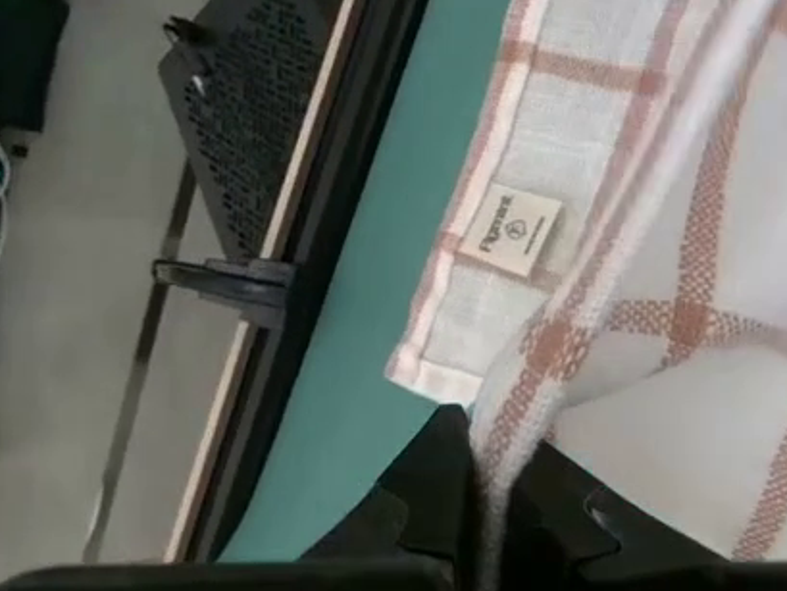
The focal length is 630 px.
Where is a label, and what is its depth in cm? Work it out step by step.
Pixel: (520, 231)
Endpoints: (492, 266), (529, 192)
Span in the image = √((529 − 492)² + (266 − 192)²) = 83 px
Real span ≈ 2.7 cm
Depth = focal length × real span ÷ span in the image = 630 × 2.7 ÷ 83 = 20.5 cm
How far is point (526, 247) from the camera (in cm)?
20.6
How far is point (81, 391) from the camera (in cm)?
209.7
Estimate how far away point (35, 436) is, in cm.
226.6
